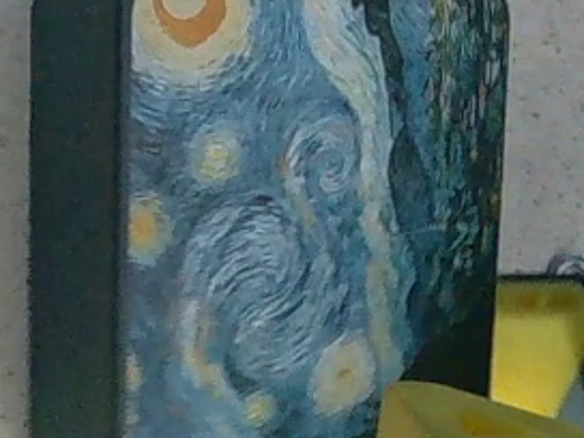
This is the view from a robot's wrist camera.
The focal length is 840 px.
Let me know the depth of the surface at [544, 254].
40.1 cm
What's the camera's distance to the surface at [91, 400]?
21.7 cm
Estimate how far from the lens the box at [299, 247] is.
22.7 cm
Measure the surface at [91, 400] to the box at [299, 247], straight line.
6.7 cm
